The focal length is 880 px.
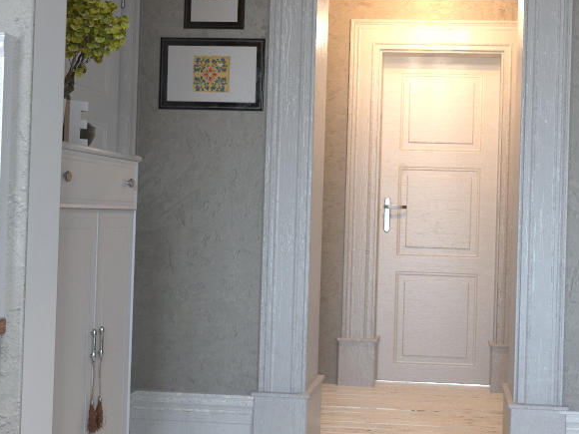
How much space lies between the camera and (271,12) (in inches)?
158

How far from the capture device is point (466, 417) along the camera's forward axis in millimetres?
4901

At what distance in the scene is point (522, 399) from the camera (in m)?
3.83

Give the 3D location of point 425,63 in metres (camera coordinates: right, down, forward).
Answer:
(0.91, -1.03, 5.87)

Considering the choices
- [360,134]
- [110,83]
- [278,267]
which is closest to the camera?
[110,83]

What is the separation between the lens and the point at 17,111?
2140 mm

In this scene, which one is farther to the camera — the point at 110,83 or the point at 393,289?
the point at 393,289

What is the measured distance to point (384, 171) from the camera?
19.4 ft

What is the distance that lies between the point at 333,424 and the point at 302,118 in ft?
5.59

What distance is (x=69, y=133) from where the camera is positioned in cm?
266

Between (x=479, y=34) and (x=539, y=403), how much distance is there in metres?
2.71

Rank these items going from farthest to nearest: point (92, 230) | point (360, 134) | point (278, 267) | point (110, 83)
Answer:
point (360, 134), point (278, 267), point (110, 83), point (92, 230)

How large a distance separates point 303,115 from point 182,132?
572mm

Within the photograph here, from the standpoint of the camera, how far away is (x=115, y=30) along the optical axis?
9.26 feet

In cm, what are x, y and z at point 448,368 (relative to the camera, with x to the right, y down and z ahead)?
(106, 101, 585)

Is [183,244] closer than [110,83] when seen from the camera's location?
No

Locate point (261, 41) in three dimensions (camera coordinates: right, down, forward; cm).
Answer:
(-13, -80, 404)

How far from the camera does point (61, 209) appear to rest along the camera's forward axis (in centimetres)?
242

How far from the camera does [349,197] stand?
5.78m

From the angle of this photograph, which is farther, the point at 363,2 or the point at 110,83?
the point at 363,2

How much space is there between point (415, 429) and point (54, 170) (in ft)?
9.59

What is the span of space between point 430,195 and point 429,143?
0.35 m

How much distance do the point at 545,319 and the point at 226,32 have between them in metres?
1.94
